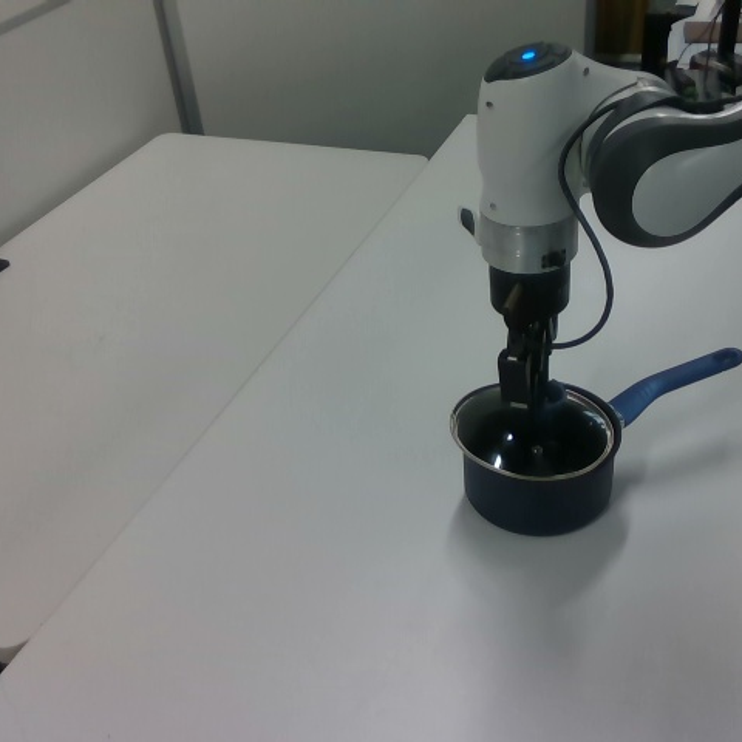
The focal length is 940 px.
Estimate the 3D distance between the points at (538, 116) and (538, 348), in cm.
23.2
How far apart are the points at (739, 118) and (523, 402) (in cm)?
31.9
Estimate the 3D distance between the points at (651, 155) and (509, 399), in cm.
28.6
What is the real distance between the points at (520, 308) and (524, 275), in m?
0.03
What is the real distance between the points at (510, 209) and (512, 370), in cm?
15.0
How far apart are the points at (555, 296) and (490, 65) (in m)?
0.21
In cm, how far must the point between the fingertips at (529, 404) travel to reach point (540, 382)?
3.2
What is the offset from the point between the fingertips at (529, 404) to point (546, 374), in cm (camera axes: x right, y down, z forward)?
1.9, -3.0, 1.0
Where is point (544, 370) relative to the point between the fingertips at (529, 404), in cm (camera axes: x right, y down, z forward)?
1.7, -3.5, 0.8
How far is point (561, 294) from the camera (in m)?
0.85
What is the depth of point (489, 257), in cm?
83.1
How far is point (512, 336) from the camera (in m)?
0.87
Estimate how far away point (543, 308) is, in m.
0.85
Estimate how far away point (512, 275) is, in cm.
85.0
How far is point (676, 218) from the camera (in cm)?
69.5
